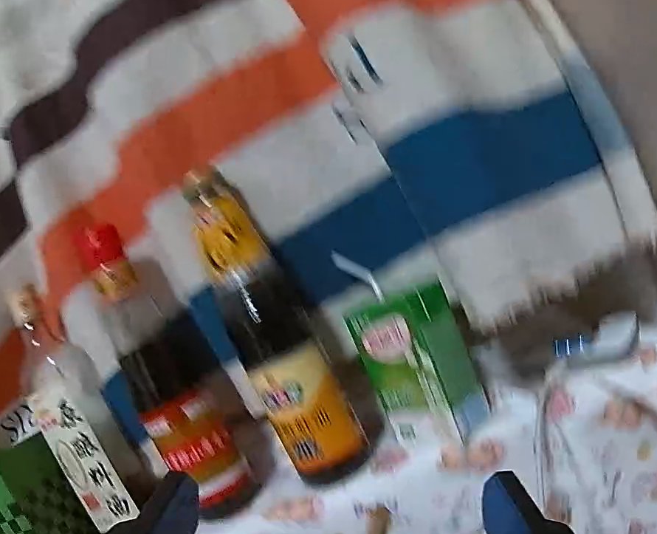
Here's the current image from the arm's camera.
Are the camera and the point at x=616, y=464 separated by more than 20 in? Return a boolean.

False

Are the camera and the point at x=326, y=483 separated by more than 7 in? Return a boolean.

True

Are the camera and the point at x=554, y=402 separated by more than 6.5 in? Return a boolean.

True

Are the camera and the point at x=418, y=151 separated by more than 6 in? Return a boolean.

True

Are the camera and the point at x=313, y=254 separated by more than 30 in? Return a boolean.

False

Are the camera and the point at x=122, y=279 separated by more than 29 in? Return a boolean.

False

